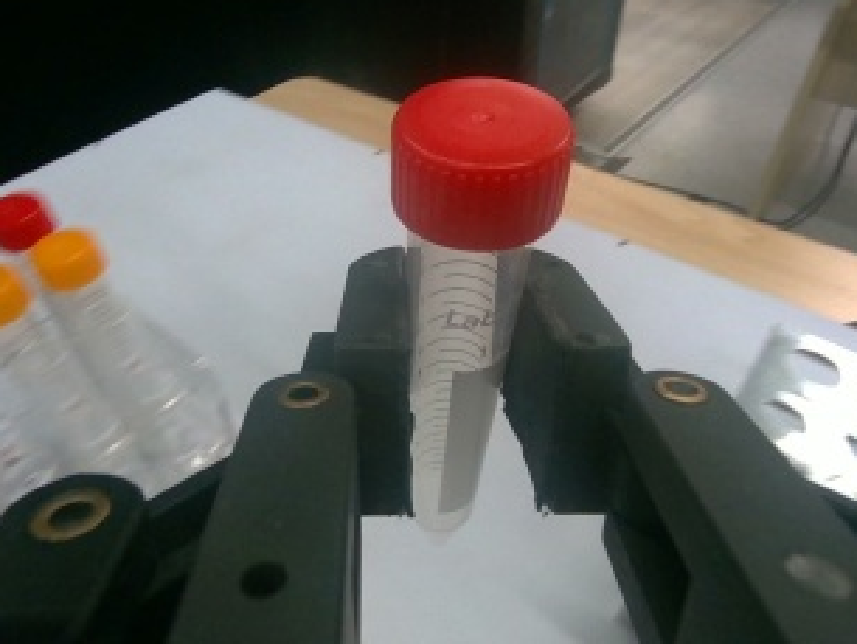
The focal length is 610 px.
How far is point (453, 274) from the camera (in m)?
0.069
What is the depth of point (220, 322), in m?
0.342
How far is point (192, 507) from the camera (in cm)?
6.8
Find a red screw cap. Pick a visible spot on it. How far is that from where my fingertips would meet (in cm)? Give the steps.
Where the fingertips would meet: pixel (461, 341), depth ≈ 11.2 cm
Red screw cap: pixel (481, 130), depth ≈ 5.9 cm
Ahead = object depth − fingertip depth = 5.9 − 11.2 = -5.3 cm
Right of the fingertips ≈ -0.2 cm
Down from the fingertips ≈ -2.3 cm
Straight-line distance = √(ahead² + right² + down²) = √((-5.3)² + (-0.2)² + (-2.3)²) = 5.8 cm
